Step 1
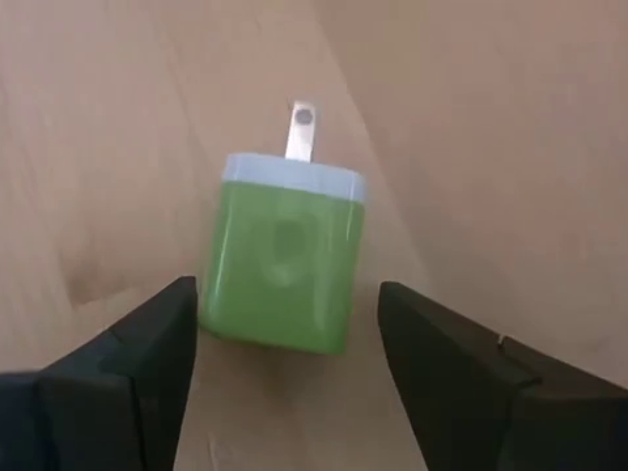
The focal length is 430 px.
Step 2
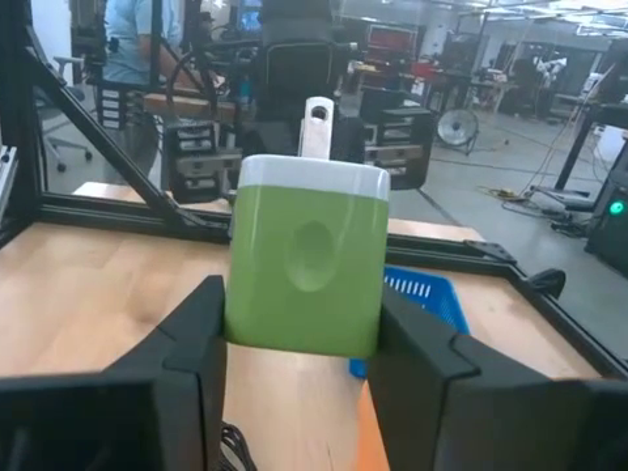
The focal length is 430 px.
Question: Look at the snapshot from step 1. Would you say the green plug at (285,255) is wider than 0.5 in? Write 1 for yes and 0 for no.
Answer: 1

